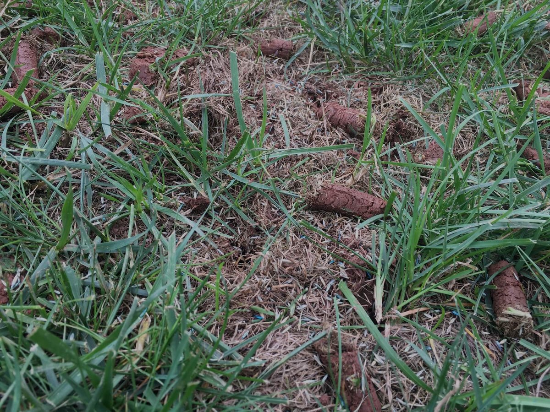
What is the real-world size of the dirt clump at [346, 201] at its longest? Roughly 4.9 centimeters
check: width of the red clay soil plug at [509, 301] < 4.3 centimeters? Yes
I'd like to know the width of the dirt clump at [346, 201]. Roughly 1.8 centimeters
